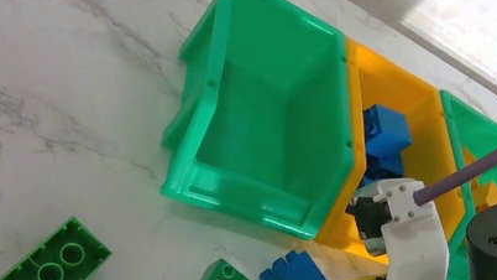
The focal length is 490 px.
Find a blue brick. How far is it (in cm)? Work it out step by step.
Position in the image: (294, 275)
Endpoints: (258, 278), (318, 268)
Size in the image = √((318 - 258)² + (278 - 268)²) = 61 px
True size ≈ 4.4 cm
Depth = focal length · true size / size in the image = 490 · 4.4 / 61 = 35.3 cm
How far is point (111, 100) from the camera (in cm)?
35.3
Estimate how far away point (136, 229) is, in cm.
31.8
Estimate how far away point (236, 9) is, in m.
0.392
